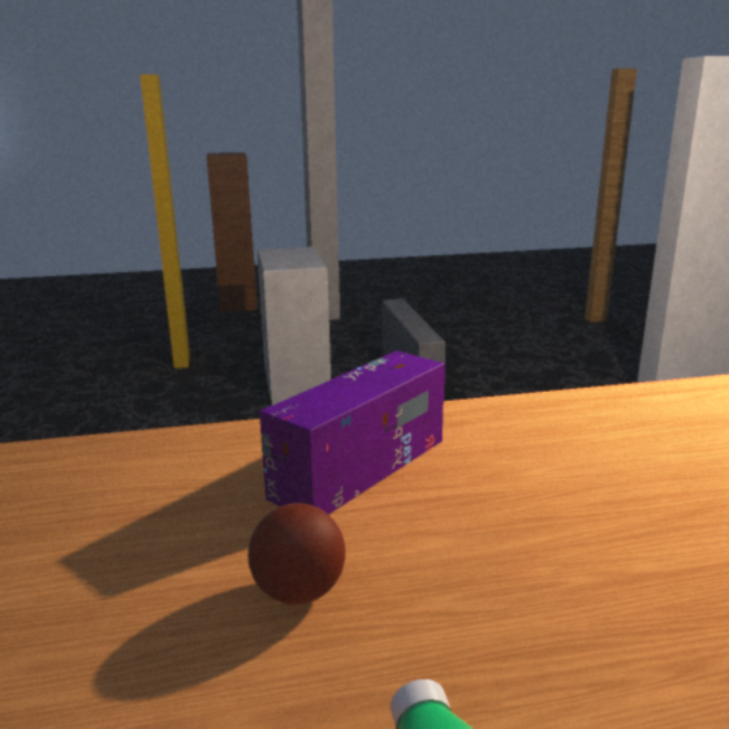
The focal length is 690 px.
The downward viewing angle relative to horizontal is 21 deg.
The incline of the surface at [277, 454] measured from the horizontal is 90 deg.
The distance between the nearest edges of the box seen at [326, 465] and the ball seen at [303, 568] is 5 cm.
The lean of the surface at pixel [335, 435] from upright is 0 deg.
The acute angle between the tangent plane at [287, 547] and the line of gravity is 42 deg.
